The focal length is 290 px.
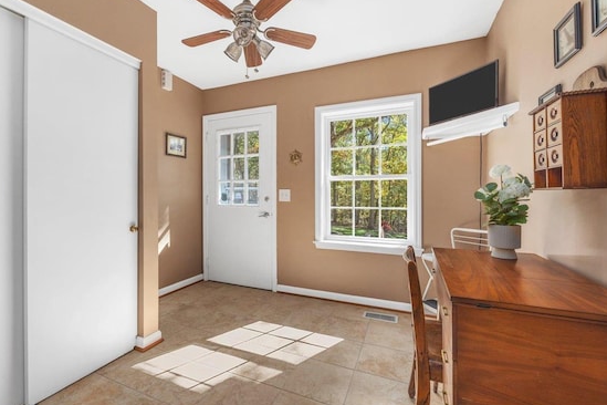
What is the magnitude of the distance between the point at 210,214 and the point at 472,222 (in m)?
3.08

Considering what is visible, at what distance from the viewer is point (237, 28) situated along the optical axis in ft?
6.28

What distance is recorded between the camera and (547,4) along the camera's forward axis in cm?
162

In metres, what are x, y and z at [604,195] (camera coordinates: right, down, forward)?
(1.13, -0.03, 1.17)

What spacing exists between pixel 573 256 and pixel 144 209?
2.56 metres

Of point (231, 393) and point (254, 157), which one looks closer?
point (231, 393)

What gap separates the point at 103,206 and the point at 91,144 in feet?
1.38

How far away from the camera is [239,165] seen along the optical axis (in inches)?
149

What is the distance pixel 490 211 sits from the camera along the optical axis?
1538 mm

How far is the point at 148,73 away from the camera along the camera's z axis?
7.31 ft

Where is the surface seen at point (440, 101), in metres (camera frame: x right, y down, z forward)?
(1.23, -0.92, 2.74)

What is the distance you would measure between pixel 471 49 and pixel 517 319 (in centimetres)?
281

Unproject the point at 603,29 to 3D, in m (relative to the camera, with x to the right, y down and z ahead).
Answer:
(1.11, -0.64, 1.16)

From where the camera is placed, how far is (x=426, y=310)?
273 centimetres

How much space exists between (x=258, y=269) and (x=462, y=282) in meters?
2.89

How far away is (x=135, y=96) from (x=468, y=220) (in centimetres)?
311

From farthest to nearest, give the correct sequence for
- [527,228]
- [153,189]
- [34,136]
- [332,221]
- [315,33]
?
[332,221]
[315,33]
[153,189]
[527,228]
[34,136]

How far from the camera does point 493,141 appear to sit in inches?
101

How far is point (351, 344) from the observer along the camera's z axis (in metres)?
2.37

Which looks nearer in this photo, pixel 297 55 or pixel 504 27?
pixel 504 27

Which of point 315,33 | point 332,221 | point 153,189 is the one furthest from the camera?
point 332,221

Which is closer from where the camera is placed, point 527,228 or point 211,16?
point 527,228

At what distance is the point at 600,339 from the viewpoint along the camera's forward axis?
0.84 meters
